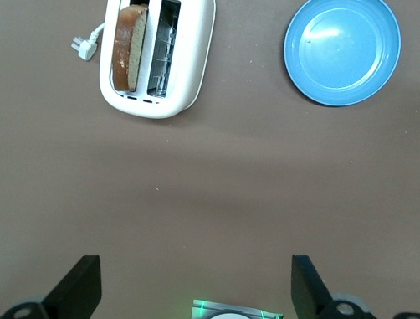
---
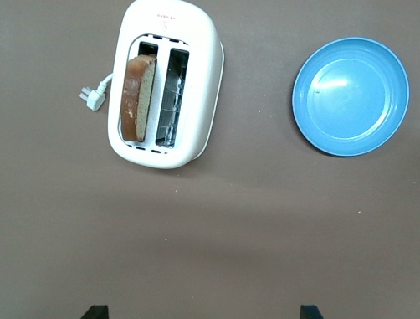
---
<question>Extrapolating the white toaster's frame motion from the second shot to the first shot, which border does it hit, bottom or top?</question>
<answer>Top.</answer>
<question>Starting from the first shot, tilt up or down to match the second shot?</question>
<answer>Up.</answer>
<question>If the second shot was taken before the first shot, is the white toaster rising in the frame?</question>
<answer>Yes.</answer>
